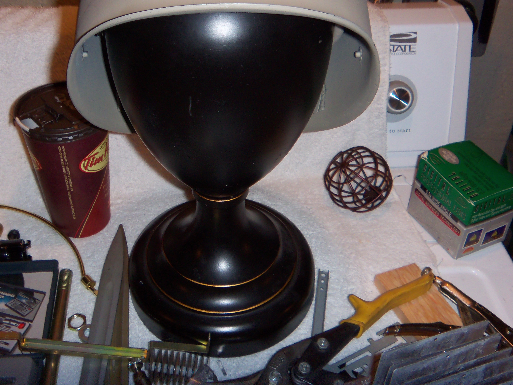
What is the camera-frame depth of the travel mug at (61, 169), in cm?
62.5
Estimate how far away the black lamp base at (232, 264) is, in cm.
56.4
